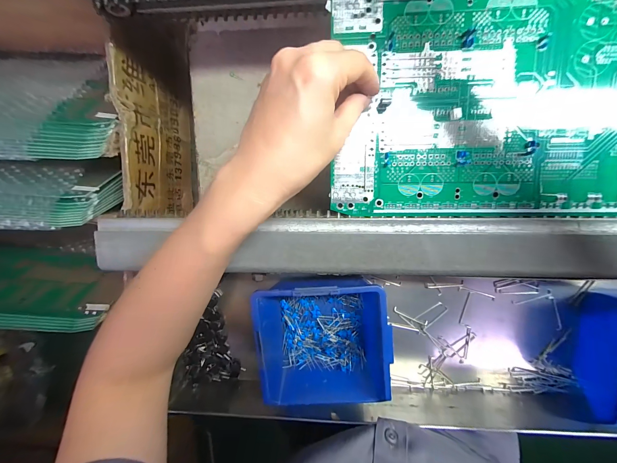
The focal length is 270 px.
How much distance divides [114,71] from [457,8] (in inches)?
13.15

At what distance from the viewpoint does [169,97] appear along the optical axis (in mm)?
382

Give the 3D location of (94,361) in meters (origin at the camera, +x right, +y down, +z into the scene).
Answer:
(-0.170, 0.103, 0.211)

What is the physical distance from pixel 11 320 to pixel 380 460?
1.367ft

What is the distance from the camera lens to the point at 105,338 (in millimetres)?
210

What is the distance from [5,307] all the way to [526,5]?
58.7 centimetres

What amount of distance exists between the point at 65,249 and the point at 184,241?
349mm

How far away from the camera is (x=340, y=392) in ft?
0.897

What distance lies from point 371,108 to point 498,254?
0.530 feet

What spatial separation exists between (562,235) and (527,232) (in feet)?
0.088

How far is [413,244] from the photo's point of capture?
0.734ft

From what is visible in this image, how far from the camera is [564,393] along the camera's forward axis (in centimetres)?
29.0

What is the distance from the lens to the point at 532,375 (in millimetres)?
295

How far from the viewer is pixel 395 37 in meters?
0.213

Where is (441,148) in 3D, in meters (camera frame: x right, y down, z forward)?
(0.112, -0.070, 0.222)

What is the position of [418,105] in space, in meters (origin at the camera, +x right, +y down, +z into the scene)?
(0.091, -0.105, 0.220)

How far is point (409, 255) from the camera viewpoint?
0.225 meters

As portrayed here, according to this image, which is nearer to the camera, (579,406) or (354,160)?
(354,160)

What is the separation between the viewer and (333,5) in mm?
214

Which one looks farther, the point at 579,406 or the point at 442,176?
the point at 579,406
